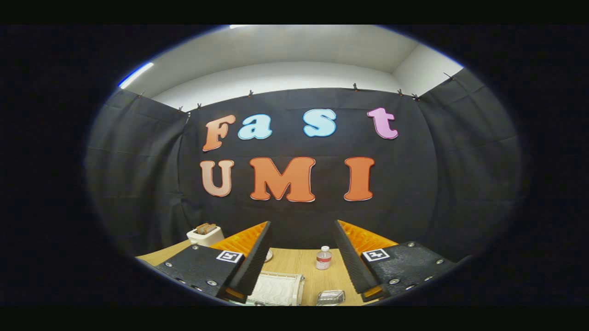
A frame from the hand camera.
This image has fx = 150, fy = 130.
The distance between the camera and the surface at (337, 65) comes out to one hundred nineteen centimetres.
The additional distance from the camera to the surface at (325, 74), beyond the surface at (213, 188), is thirty-three centimetres.
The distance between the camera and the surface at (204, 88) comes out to one hundred eighteen centimetres.
